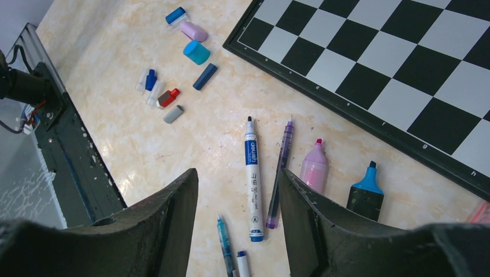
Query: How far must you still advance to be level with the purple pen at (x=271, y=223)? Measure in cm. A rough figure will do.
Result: around 2 cm
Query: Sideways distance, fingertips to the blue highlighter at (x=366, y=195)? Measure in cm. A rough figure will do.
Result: right by 11 cm
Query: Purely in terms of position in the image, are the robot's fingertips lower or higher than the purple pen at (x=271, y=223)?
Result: higher
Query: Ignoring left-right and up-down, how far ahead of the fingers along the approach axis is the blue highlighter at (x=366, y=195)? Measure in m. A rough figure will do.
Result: around 0.02 m
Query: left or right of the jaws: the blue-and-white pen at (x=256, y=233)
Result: right
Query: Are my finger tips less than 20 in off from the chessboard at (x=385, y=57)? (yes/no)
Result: yes
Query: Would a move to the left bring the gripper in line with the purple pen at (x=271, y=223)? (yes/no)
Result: no
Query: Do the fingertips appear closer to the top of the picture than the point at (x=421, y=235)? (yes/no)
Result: yes
